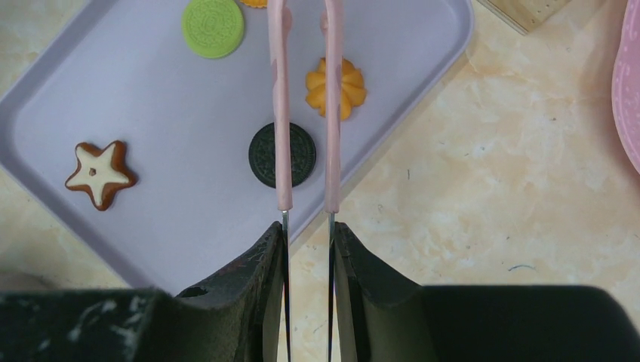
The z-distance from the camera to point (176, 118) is 9.3 inches.
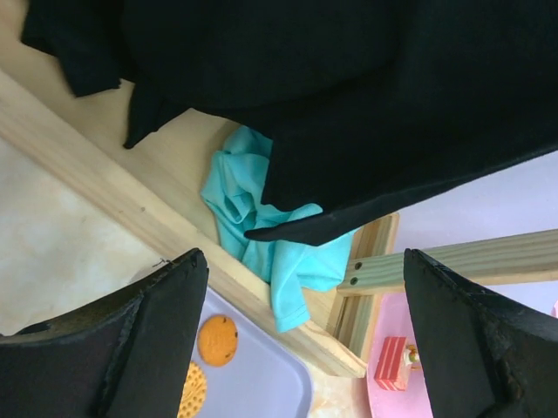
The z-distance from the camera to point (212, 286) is 13.4 inches.
